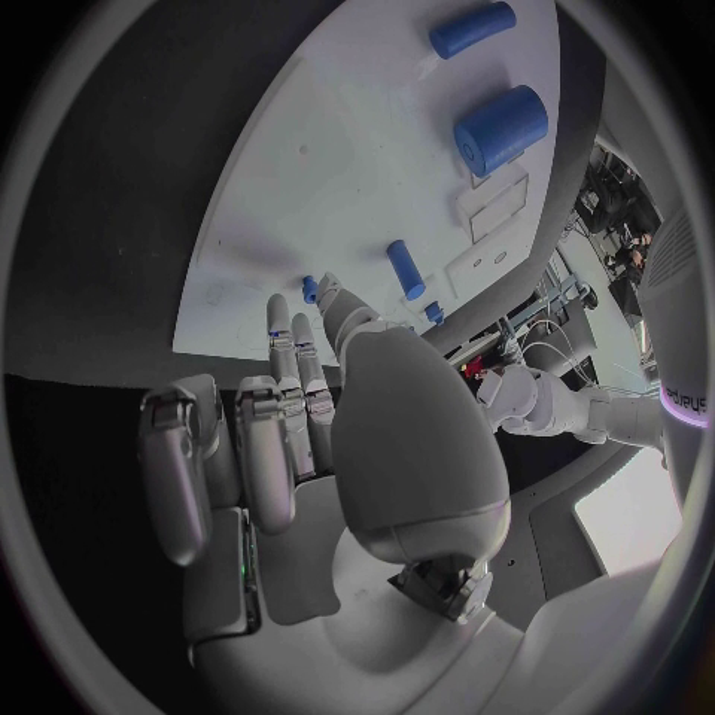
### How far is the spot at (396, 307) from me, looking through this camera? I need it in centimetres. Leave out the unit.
25.4

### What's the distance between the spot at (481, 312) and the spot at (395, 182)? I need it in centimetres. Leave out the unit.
46.6

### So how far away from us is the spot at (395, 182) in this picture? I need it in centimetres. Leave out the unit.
11.1

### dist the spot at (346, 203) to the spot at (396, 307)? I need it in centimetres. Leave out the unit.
16.5

